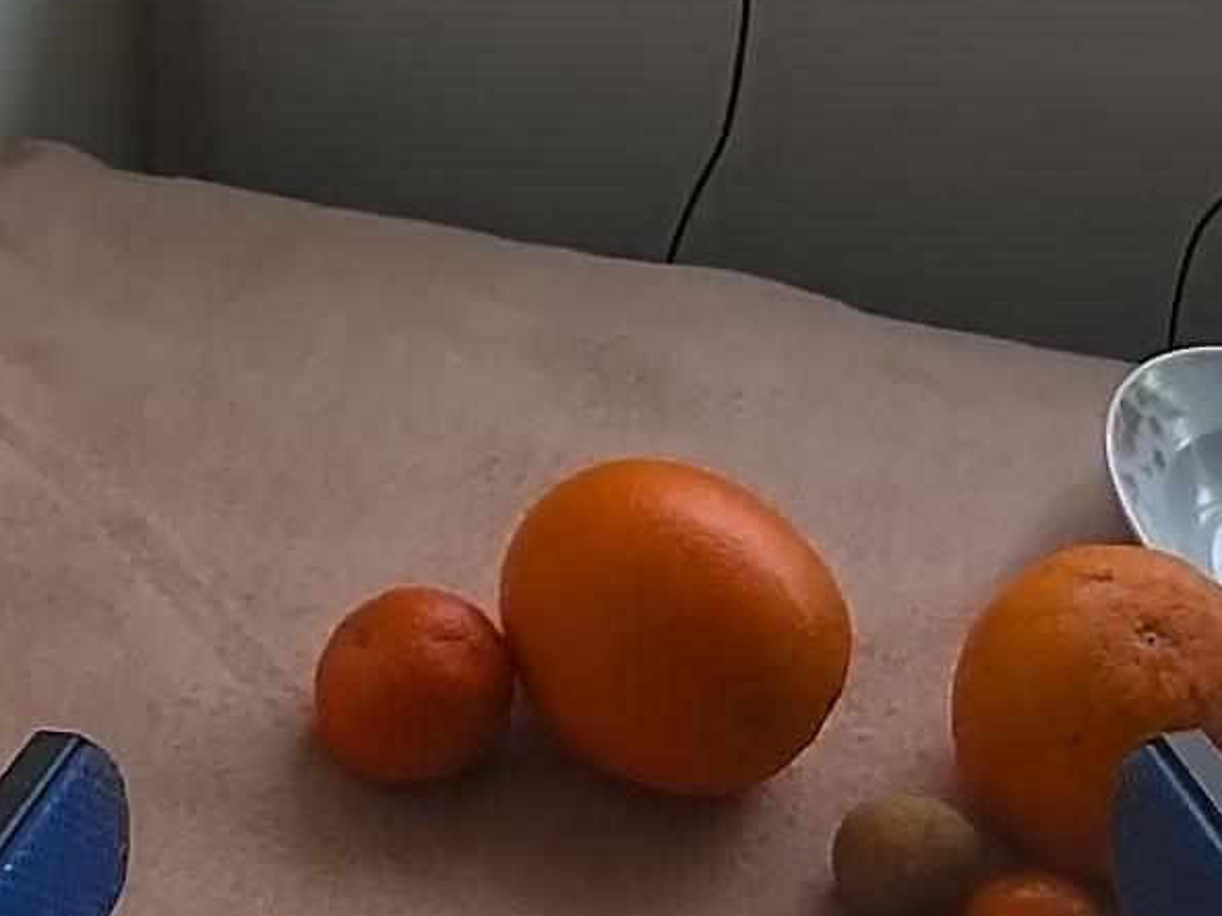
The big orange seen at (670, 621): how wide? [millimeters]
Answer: Around 73 millimeters
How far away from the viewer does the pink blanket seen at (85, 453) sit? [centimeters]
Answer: Around 31.9 centimeters
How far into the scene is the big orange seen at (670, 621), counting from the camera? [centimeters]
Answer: Around 24.0 centimeters
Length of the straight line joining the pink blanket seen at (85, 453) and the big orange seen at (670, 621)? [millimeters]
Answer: Around 174 millimeters
